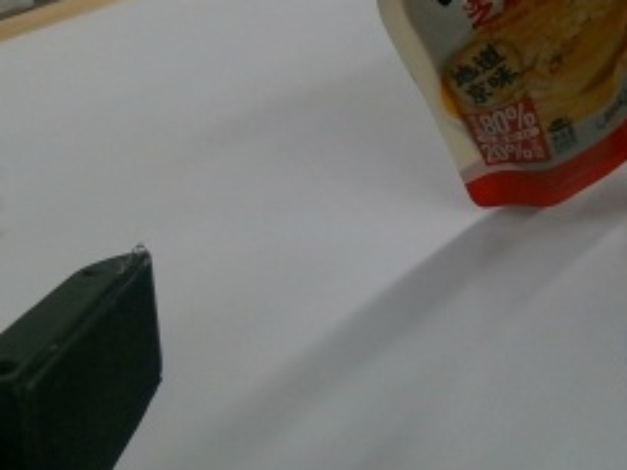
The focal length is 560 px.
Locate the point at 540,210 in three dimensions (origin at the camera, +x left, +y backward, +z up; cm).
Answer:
(-9.4, -22.8, 1.0)

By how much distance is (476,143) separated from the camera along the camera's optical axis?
0.632ft

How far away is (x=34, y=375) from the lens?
65 millimetres

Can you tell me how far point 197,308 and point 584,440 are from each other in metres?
0.14

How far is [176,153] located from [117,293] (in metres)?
0.20

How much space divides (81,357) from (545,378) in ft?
0.49

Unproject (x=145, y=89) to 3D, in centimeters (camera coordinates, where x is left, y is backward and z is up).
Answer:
(9.3, -31.6, 8.1)

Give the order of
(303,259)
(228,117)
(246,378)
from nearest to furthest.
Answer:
(246,378) → (303,259) → (228,117)

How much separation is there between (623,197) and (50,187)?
0.830 ft

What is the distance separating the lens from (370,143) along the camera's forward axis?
267 millimetres

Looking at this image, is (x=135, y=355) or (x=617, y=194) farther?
(x=617, y=194)

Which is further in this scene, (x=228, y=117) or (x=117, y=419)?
(x=228, y=117)

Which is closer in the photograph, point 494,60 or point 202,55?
point 494,60

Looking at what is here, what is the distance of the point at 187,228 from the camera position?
237 millimetres

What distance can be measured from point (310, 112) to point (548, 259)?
14.0 cm

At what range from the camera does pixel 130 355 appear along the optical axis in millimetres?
88

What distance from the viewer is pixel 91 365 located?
77 mm

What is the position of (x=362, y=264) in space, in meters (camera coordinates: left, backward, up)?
(-0.019, -0.216, -0.011)

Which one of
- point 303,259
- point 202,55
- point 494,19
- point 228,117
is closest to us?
point 494,19

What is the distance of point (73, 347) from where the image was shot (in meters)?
0.07

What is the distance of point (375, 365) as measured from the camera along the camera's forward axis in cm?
18.5

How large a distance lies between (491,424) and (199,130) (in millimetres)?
196

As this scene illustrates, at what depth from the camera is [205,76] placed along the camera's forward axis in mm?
322
